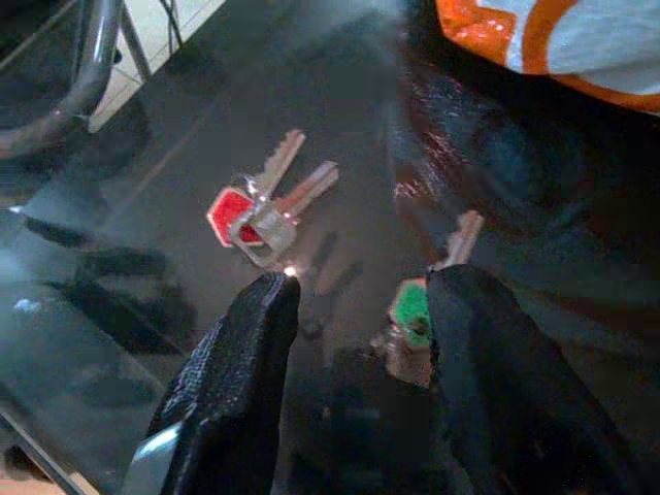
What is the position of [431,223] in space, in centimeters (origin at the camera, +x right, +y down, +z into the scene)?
(3.4, -0.6, 13.9)

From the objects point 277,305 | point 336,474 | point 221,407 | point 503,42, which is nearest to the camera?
point 221,407

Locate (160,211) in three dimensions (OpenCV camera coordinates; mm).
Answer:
(-61, -11, 150)

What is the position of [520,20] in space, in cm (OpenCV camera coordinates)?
(5.9, -6.9, 12.9)

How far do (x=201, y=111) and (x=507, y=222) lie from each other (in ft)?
0.40

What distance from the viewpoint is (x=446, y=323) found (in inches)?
3.43

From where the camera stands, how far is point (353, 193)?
14.5 cm

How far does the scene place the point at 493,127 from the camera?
0.497 ft

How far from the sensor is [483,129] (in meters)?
0.15

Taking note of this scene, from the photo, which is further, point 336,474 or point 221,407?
point 336,474

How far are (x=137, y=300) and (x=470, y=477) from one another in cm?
11.3

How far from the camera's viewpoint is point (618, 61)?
4.52 inches

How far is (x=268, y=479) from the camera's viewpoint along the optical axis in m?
0.07

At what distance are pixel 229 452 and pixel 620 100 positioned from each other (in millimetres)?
150

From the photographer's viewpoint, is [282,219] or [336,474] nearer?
[336,474]

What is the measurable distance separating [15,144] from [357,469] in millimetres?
160

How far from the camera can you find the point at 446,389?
3.31 inches

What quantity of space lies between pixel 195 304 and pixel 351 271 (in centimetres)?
5.2

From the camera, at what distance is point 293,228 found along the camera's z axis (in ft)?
0.47

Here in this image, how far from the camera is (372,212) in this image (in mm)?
142

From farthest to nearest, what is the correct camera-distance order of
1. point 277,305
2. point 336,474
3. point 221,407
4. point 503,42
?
point 503,42
point 336,474
point 277,305
point 221,407

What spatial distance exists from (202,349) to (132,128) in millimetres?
124

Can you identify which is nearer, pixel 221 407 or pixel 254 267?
pixel 221 407
